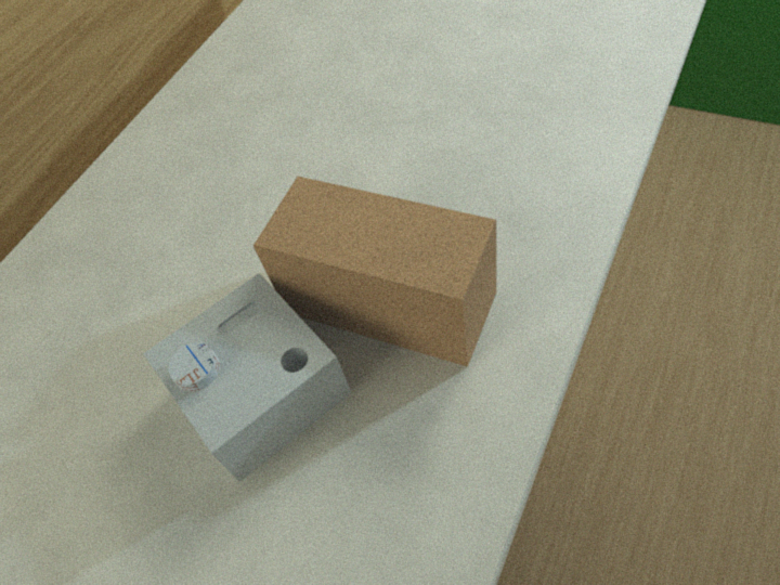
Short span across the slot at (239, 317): 0.013 m
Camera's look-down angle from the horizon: 55 deg
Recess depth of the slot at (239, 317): 0.004 m
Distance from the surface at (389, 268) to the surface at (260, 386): 0.130 m
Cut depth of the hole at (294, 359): 0.024 m
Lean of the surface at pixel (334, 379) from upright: 0 deg
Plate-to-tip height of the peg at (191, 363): 0.012 m
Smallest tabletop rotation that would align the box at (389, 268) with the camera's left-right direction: 23 deg
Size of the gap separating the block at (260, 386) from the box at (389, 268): 0.004 m
